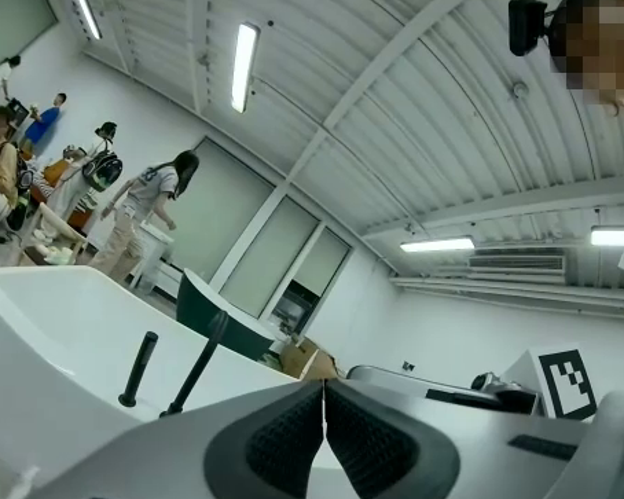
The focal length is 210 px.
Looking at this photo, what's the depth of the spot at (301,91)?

2.08 meters

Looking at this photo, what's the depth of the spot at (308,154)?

2.76 meters

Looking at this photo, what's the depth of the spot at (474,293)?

2.82 meters

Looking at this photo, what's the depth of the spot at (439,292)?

3.46 meters

